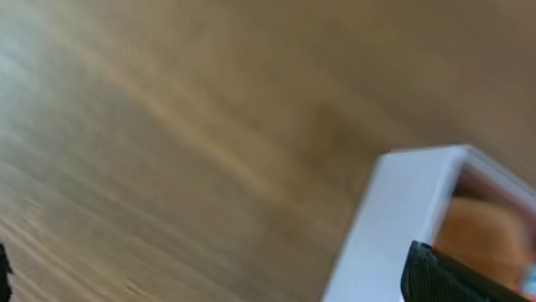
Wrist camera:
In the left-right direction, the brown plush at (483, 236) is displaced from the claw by twenty-two centimetres to the right.
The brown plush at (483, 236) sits thirty-three centimetres from the camera.
